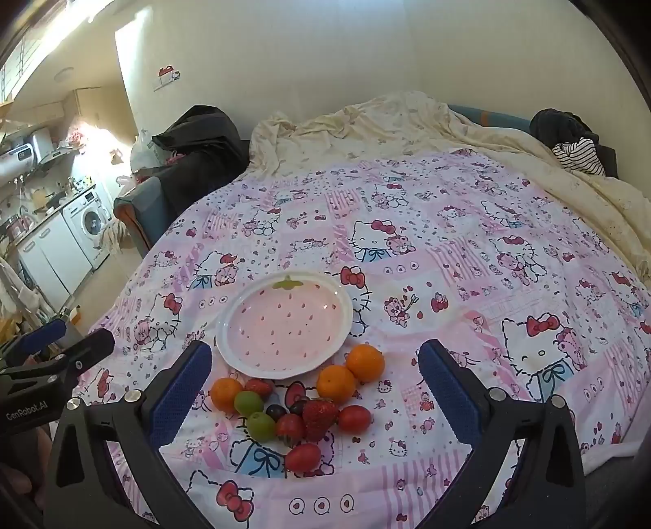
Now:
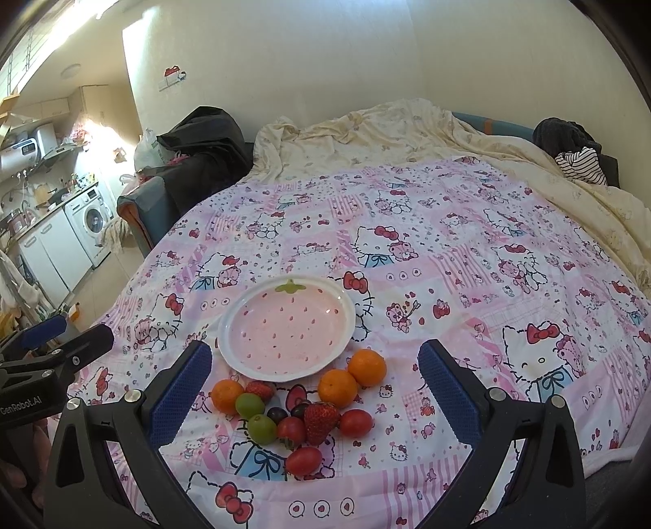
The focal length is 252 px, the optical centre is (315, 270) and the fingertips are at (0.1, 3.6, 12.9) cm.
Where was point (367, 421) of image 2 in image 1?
[366, 417]
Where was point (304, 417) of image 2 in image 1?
[303, 413]
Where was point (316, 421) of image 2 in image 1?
[314, 417]
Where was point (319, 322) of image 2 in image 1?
[316, 318]
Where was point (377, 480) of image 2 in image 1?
[376, 476]
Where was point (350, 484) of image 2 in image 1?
[349, 481]
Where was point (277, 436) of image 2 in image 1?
[276, 433]
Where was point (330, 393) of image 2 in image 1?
[328, 389]
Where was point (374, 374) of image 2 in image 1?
[373, 369]
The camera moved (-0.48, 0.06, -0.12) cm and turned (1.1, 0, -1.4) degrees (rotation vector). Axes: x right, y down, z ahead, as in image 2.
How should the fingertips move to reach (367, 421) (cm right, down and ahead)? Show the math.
In image 1: (366, 417)
Lens distortion: too large to triangulate
Estimated depth ≈ 20.8 cm
Right of the camera ≈ 5.0 cm
Down from the camera ≈ 14.6 cm
From the fingertips = (right, down, depth) - fingertips = (5.0, 14.6, 20.8) - (0.1, 3.6, 12.9) = (4.9, 11.0, 7.9) cm
Between the fingers? no
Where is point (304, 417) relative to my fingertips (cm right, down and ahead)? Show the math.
In image 1: (303, 413)
Lens distortion: too large to triangulate
Estimated depth ≈ 22.1 cm
Right of the camera ≈ -1.1 cm
Down from the camera ≈ 14.7 cm
From the fingertips = (right, down, depth) - fingertips = (-1.1, 14.7, 22.1) - (0.1, 3.6, 12.9) = (-1.2, 11.1, 9.2) cm
Between the fingers? no
